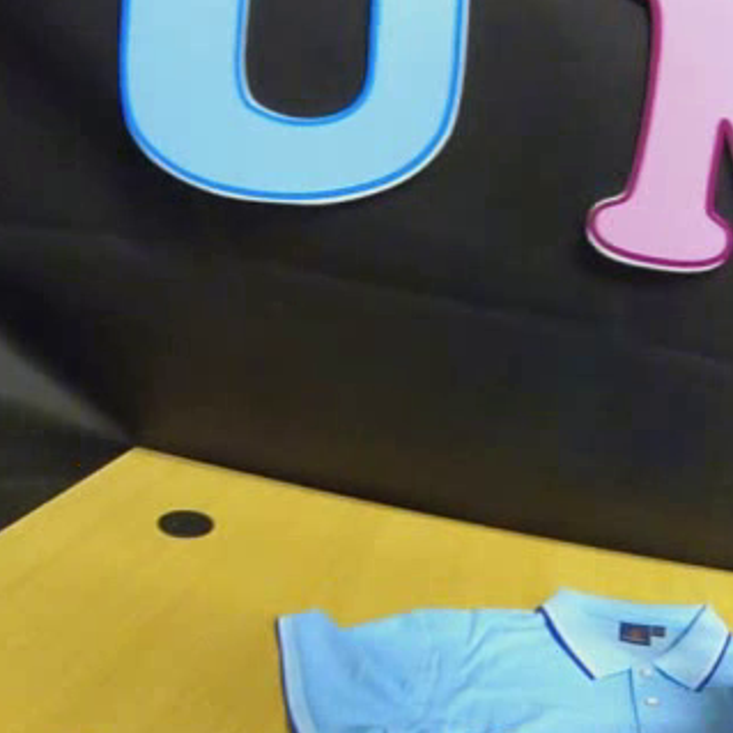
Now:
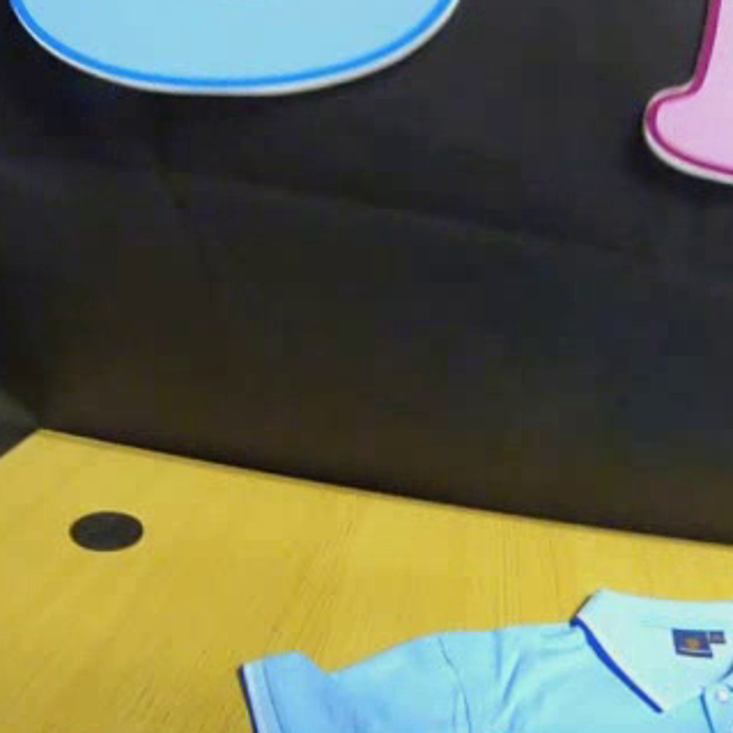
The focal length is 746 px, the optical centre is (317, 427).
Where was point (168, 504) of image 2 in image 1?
[234, 507]
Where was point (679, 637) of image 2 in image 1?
[624, 628]
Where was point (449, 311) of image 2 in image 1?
[447, 366]
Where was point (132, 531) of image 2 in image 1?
[205, 526]
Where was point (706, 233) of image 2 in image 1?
[642, 309]
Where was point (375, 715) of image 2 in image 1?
[369, 658]
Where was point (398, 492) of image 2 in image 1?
[412, 506]
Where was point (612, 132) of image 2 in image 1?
[566, 231]
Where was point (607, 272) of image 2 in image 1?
[566, 338]
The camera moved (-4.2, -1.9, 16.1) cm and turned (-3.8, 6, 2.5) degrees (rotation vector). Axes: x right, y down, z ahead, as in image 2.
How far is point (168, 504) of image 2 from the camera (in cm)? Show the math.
Match in image 1: (234, 507)
Lens distortion: too large to triangulate
Estimated depth: about 52.7 cm
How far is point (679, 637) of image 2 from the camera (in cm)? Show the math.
Match in image 1: (624, 628)
Lens distortion: too large to triangulate
Estimated depth: about 44.4 cm
